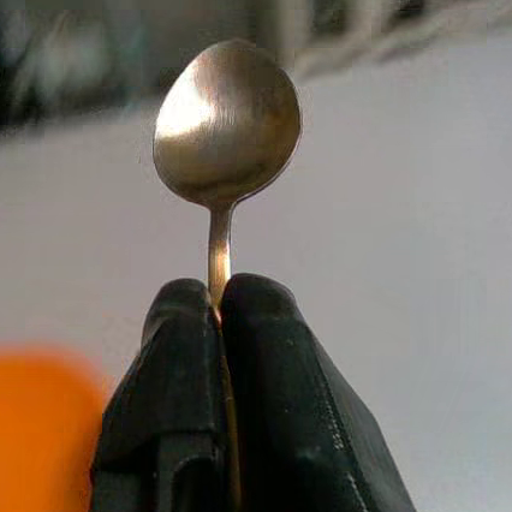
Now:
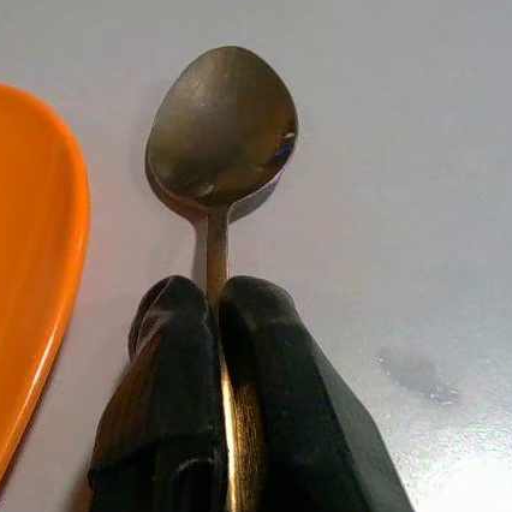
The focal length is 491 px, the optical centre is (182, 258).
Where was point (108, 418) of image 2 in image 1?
on the gripper
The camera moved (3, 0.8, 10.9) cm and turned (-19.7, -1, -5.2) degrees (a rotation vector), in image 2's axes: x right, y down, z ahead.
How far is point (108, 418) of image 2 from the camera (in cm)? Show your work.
Same point in image 1: it moves with the camera, so can't triangulate
Depth ≈ 6.8 cm
